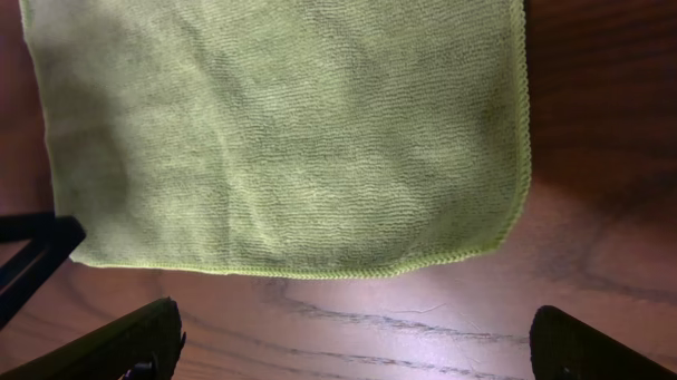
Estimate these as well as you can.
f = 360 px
Query: Whether the green cloth at (288, 134) is to the gripper's right.
Result: Nope.
Query: How far forward is the green cloth at (288, 134), measured from the fingertips along where the gripper points?
Result: 10.4 centimeters.
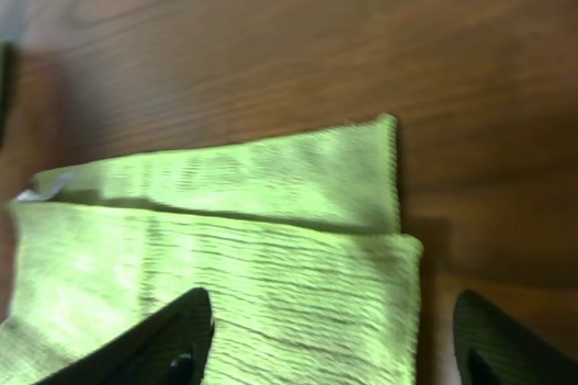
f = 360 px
Query: Whether the green cloth at (258, 221) is to the gripper's right.
Result: Nope.
Query: How far forward is the green cloth at (258, 221), measured from the fingertips along where the gripper points?
Result: 7.0 centimeters.
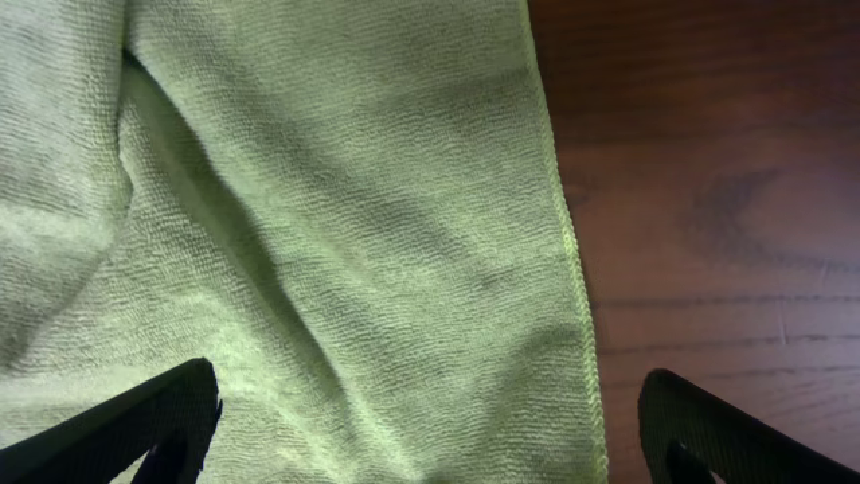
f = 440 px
Query: Whether the green cloth at (285, 213) is to the gripper's right.
Result: Nope.
Query: How far forward is the green cloth at (285, 213), measured from the fingertips along where the gripper points?
Result: 8.7 centimeters.
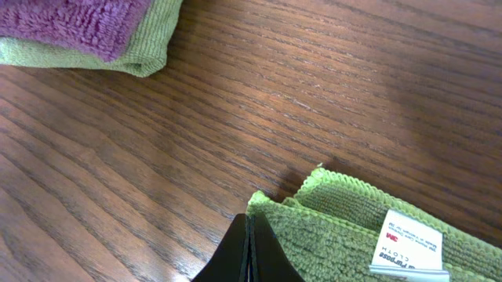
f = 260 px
Query: Whether the purple cloth at (88, 26) is to the gripper's right.
Result: Nope.
Query: How far forward is the green cloth at (326, 222), measured from the fingertips along where the gripper points?
Result: 1.0 centimeters.
